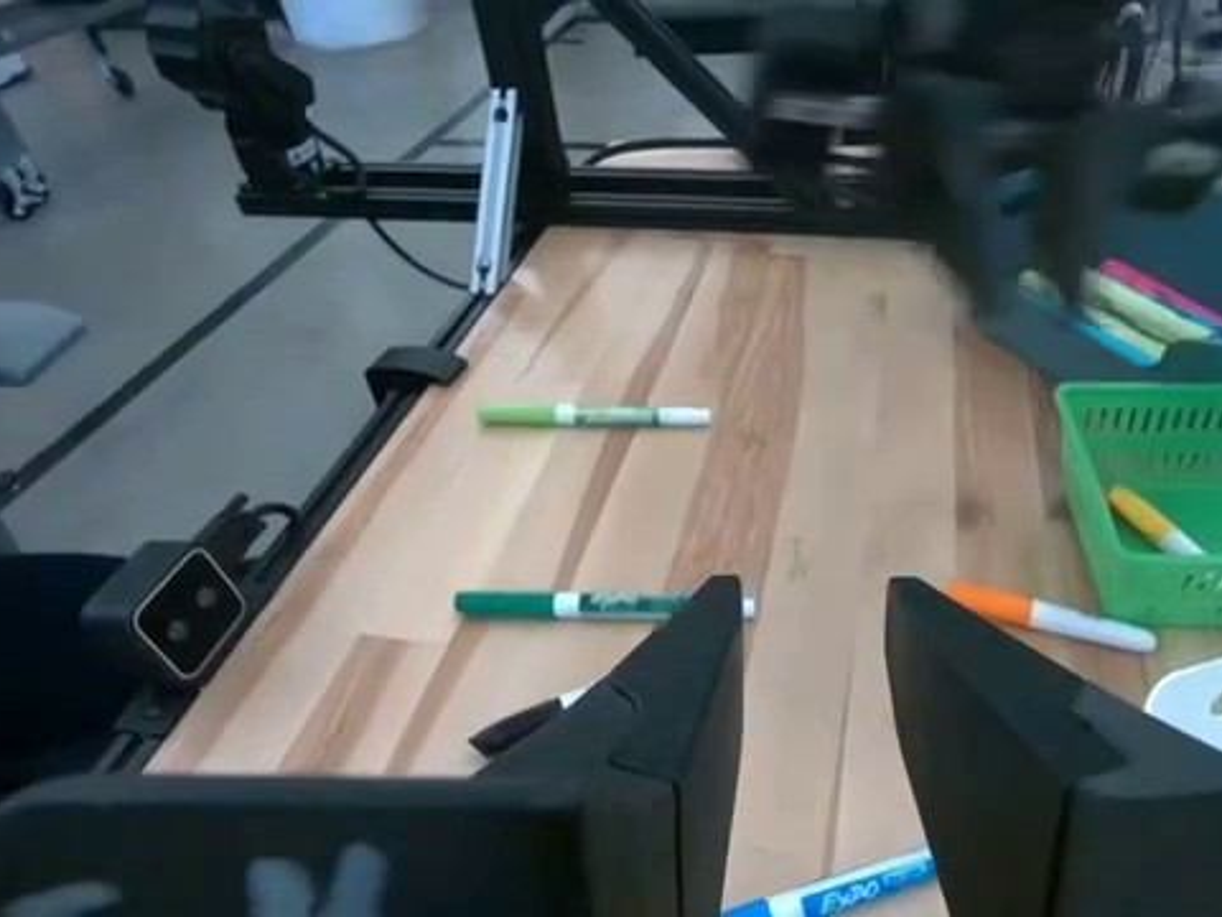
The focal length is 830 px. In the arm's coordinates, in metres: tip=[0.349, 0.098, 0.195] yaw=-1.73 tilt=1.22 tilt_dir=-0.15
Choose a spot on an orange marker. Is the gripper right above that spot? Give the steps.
Orange marker: at (1065, 617)
Spot straight below the gripper: below the picture
Offset right in the picture: about 0.125 m
Offset up in the picture: about 0.151 m
Picture right, in the arm's axes = (cos(yaw), sin(yaw)) = (cos(-1.73), sin(-1.73)) = (-0.159, -0.987)
Picture up, in the arm's axes = (-sin(yaw), cos(yaw)) = (0.987, -0.159)
Move = offset right * picture right + offset up * picture up = 0.125 * (-0.159, -0.987) + 0.151 * (0.987, -0.159) = (0.129, -0.147) m
Target = tip + move = (0.349, 0.098) + (0.129, -0.147) = (0.478, -0.049) m
Length of the move = sqrt(0.129^2 + (-0.147)^2) = 0.196 m
Lined up (within 0.02 m)? 0.196 >= 0.02, so no
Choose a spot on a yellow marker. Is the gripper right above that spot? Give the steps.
Yellow marker: at (1159, 523)
Spot straight below the gripper: below the picture
Offset right in the picture: about 0.184 m
Offset up in the picture: about 0.204 m
Picture right, in the arm's axes = (cos(yaw), sin(yaw)) = (cos(-1.73), sin(-1.73)) = (-0.159, -0.987)
Picture up, in the arm's axes = (-sin(yaw), cos(yaw)) = (0.987, -0.159)
Move = offset right * picture right + offset up * picture up = 0.184 * (-0.159, -0.987) + 0.204 * (0.987, -0.159) = (0.172, -0.214) m
Target = tip + move = (0.349, 0.098) + (0.172, -0.214) = (0.521, -0.116) m
Length of the move = sqrt(0.172^2 + (-0.214)^2) = 0.275 m
Lined up (within 0.02 m)? 0.275 >= 0.02, so no
